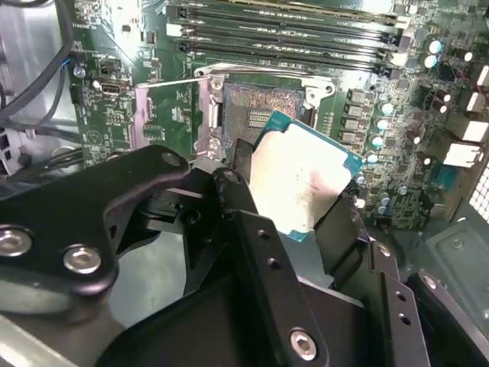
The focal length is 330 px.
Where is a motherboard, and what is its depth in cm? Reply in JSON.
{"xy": [188, 76], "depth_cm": 24.2}
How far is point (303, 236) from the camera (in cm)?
16.0
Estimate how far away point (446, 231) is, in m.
0.253
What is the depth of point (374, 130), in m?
0.263
